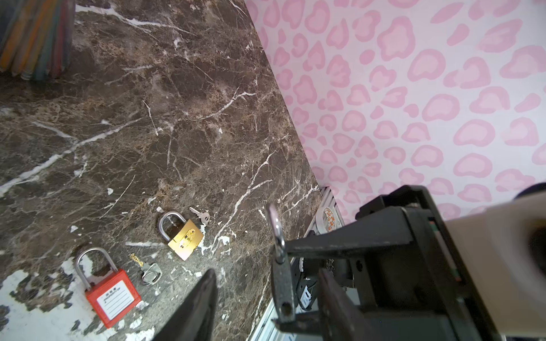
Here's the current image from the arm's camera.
<question>Does `assert z(the red padlock @ (111, 297)) >= z(the smaller key @ (202, 216))` pass, with z the distance along the camera's optical axis?
A. no
B. yes</question>
<answer>A.</answer>
<question>With the least rotation, the arm should get the red padlock @ (111, 297) off the edge of the image. Should the camera yaw right or left?
A. right
B. left</question>
<answer>A.</answer>
<question>For someone facing the lens head-on, which arm, right or left, would have to reach across their body to touch the silver key @ (149, 270)?
A. right
B. left</question>
<answer>B.</answer>
<question>Which border of the frame, right or left, lies nearest the red padlock @ (111, 297)?
A. left
B. right</question>
<answer>A.</answer>
<question>Which half of the photo should I crop off to keep the brass padlock @ (184, 237), right or left?
A. right
B. left</question>
<answer>A.</answer>
